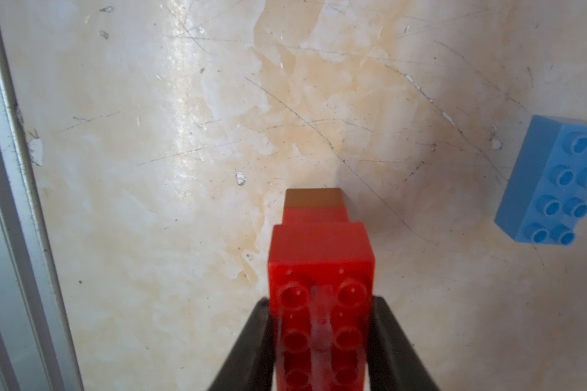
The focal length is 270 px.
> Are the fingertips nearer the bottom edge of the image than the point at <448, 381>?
No.
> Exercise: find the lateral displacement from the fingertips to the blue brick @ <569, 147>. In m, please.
0.123 meters to the right.
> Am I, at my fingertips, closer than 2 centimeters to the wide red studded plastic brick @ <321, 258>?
No.
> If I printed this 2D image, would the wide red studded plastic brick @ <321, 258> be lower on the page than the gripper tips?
No.
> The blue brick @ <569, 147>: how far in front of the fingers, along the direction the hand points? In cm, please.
6.3 centimeters.
